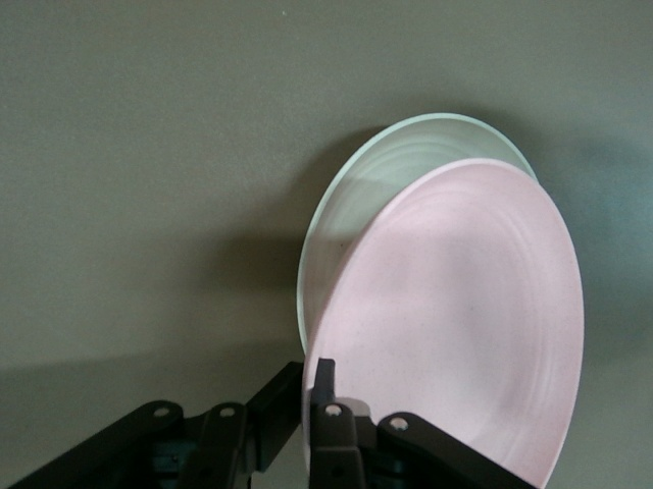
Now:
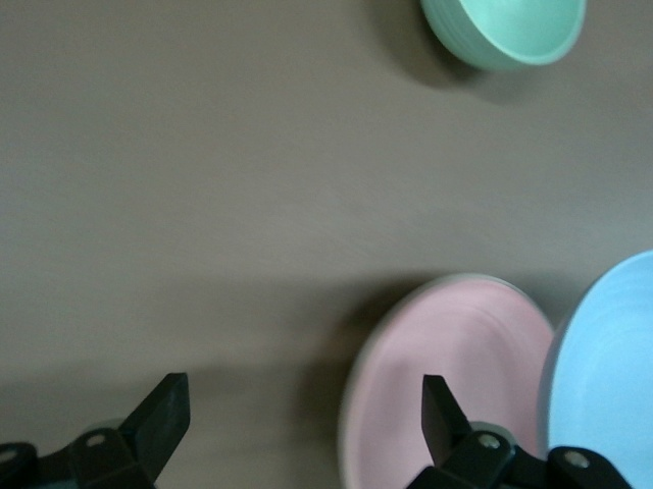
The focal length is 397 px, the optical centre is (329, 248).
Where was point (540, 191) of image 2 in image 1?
[546, 47]
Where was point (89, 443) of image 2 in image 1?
on the gripper
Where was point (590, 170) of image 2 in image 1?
[604, 34]
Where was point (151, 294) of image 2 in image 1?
[51, 84]
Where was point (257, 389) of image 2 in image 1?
[197, 228]
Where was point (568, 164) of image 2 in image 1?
[582, 22]
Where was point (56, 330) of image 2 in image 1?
out of view
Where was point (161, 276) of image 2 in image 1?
[65, 61]
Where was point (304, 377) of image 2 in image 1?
[256, 221]
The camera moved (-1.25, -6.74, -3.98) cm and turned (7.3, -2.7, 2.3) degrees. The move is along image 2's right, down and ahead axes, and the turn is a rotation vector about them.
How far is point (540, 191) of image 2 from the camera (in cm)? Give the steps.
Match in image 1: (546, 47)
Lens distortion: small
With the camera's turn undone = (546, 47) rotated by (-7.3, 2.7, -2.3) degrees = (551, 94)
Shift in y = 94 − 191 = -97 px
Pixels from centre = 94 − 248 = -154 px
Depth = (focal length × move down − pixels from centre × move ahead) / shift = (397 × (-6.74) − (-154) × (-3.98)) / (-97) = (-2675.78 − 612.92) / (-97) = -3288.7 / (-97) = 33.9 cm
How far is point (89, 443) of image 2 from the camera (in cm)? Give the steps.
Match in image 1: it moves with the camera, so can't triangulate
Depth ≈ 10.3 cm
